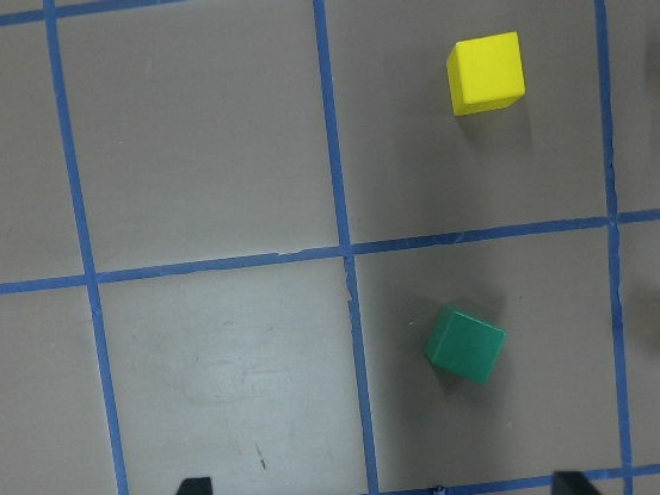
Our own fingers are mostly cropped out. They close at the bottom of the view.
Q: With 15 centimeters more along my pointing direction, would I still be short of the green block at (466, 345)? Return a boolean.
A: True
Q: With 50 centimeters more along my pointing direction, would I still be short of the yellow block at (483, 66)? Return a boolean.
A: False
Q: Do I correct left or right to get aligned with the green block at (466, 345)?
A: right
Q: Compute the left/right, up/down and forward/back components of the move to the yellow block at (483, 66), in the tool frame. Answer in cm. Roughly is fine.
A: 11 right / 20 up / 31 forward
